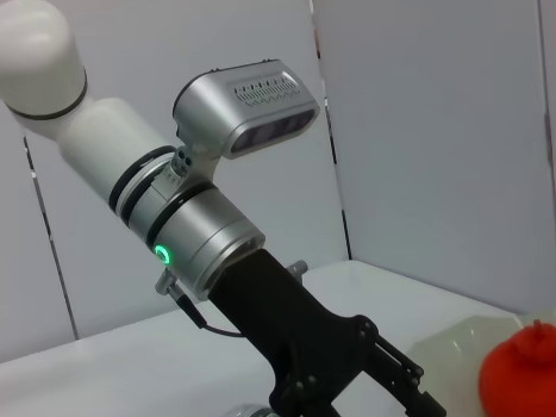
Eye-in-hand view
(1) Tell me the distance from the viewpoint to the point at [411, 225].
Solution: 91.7 cm.
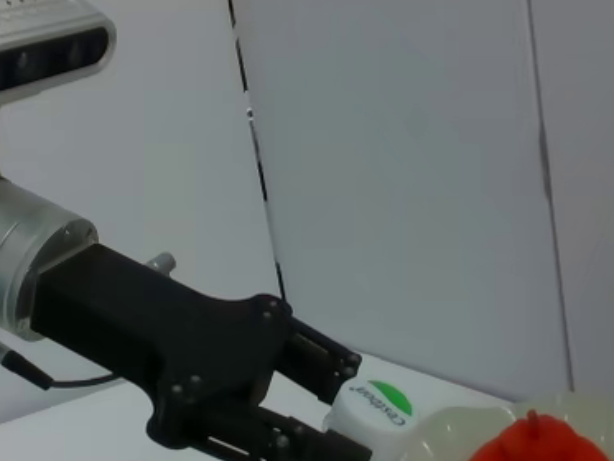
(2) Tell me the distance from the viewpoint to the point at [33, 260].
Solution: 40.7 cm.
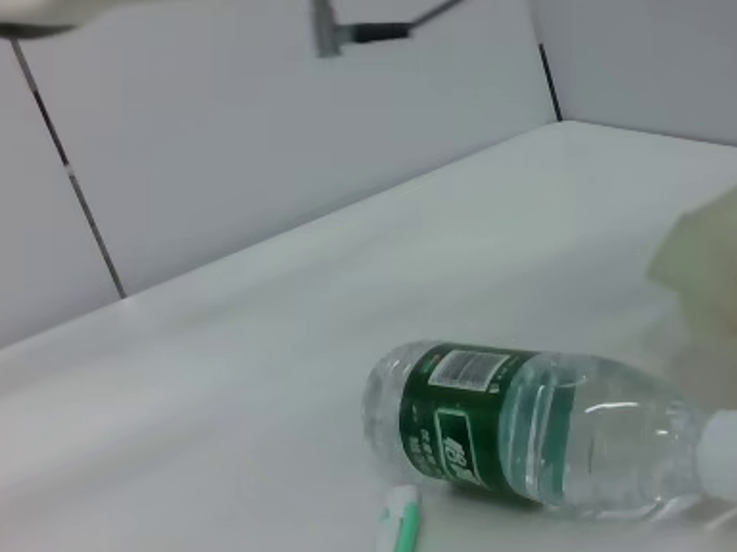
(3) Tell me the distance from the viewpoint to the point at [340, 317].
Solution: 74.9 cm.
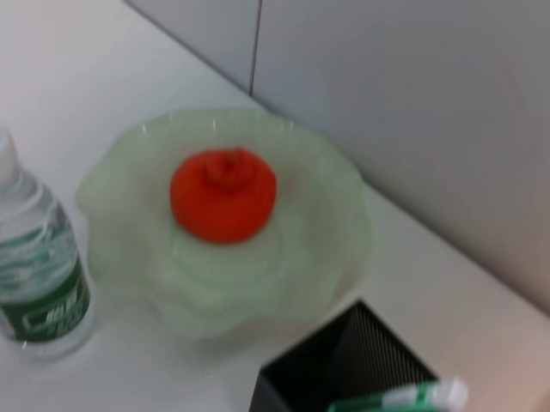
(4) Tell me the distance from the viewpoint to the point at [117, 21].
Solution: 62.1 cm.
